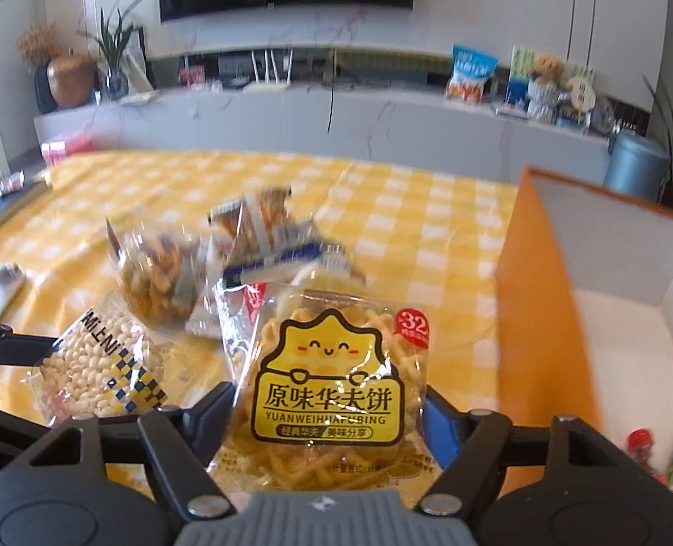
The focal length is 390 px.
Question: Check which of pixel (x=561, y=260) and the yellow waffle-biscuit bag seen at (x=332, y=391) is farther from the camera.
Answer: pixel (x=561, y=260)

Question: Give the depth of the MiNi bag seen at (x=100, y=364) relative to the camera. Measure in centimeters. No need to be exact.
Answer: 16 cm from the camera.

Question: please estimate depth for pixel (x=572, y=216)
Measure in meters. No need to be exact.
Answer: Close to 0.32 m.

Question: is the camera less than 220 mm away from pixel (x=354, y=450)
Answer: Yes

